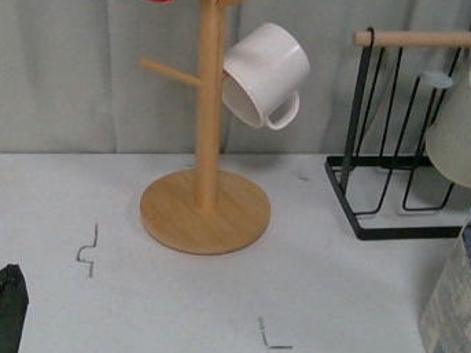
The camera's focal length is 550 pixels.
i need the depth for the cup seen at (x=267, y=65)
around 0.462 m
the cup seen at (x=267, y=65), width
around 0.086 m
